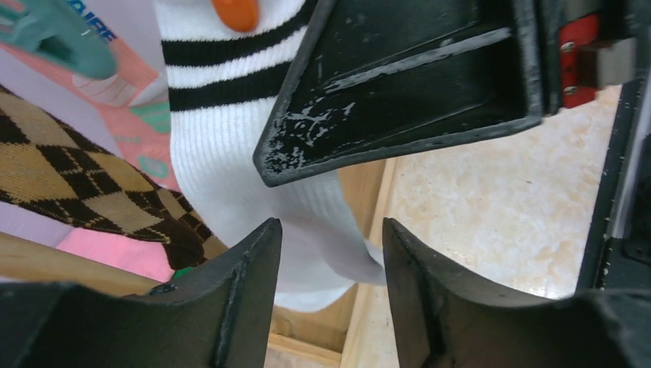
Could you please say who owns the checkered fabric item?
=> The photo can't tell me that.
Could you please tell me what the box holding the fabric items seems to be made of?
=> It seems to be made of wood.
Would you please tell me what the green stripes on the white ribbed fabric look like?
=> The stripes are black, not green.
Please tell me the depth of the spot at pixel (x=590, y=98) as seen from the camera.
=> about 7.8 cm
